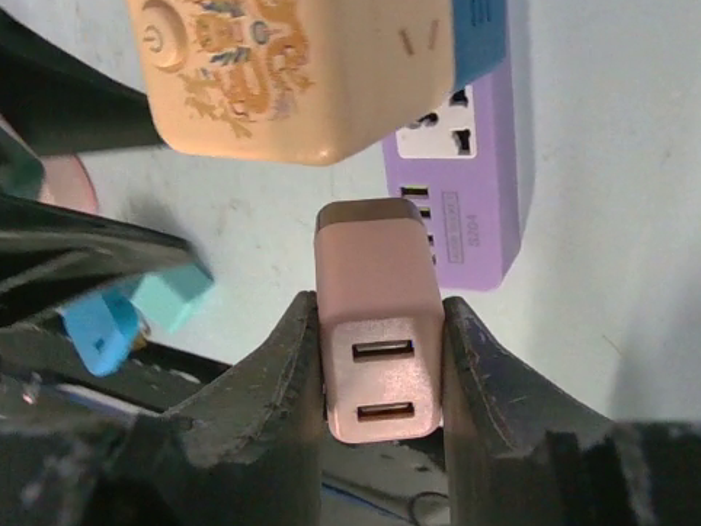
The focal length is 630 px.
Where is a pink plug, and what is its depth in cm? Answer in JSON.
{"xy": [378, 263], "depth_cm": 13.3}
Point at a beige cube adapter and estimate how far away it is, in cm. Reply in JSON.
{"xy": [277, 21], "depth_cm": 12.1}
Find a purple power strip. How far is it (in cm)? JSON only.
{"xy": [463, 193], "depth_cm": 25.7}
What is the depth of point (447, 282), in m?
0.278
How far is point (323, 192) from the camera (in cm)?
32.3
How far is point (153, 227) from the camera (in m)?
0.385
